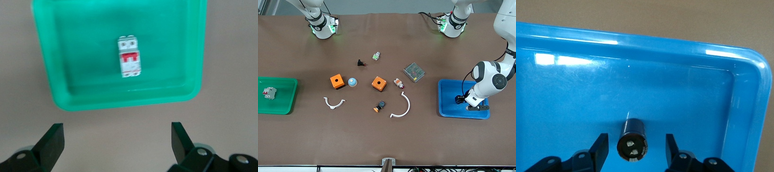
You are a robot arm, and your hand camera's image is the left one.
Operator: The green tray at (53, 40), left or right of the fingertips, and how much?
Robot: The arm's lateral step to align the jaws with the green tray at (53, 40) is 14.5 centimetres to the left.
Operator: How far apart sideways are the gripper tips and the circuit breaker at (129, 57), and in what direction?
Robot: Measured sideways from the fingers, the position of the circuit breaker at (129, 57) is 1.3 centimetres to the right.
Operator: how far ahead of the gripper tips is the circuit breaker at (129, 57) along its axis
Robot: The along-axis distance from the fingertips to the circuit breaker at (129, 57) works out to 18.0 centimetres.
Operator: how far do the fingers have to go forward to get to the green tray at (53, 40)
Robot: Moving straight along its axis, the tool tip reaches the level of the green tray at (53, 40) after 22.6 centimetres.
